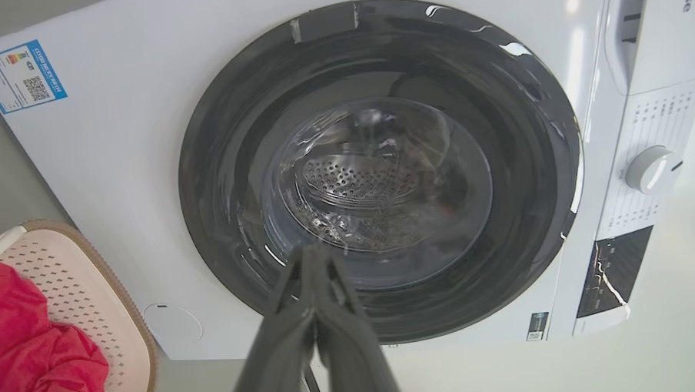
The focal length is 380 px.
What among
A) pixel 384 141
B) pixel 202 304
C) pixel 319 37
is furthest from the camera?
pixel 202 304

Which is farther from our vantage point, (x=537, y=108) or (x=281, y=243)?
(x=281, y=243)

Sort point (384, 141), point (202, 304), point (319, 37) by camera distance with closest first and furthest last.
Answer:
point (319, 37) → point (384, 141) → point (202, 304)

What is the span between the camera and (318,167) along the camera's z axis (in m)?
0.485

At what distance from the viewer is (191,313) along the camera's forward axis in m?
0.626

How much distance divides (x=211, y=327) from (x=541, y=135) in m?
0.584

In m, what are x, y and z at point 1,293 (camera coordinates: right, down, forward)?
(-0.407, 0.115, 0.398)

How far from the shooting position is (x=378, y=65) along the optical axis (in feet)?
1.246

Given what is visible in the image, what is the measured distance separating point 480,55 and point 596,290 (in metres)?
0.391

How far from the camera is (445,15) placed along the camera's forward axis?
0.344m

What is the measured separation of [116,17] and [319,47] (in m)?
0.218

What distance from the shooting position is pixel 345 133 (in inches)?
17.98

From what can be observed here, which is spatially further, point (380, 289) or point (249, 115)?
point (380, 289)

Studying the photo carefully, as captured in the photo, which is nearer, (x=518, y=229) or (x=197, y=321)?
(x=518, y=229)

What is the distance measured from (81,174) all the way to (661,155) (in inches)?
27.81

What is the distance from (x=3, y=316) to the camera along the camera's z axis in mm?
394

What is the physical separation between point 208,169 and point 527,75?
36.0cm

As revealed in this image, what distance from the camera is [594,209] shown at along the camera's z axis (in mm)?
468

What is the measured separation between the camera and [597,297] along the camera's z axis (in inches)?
21.72

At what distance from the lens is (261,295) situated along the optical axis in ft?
1.826

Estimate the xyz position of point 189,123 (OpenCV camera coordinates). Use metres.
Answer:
(-0.178, -0.082, 0.411)

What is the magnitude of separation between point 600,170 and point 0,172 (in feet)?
2.423

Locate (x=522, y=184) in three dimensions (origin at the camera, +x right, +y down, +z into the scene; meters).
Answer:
(0.200, -0.014, 0.446)
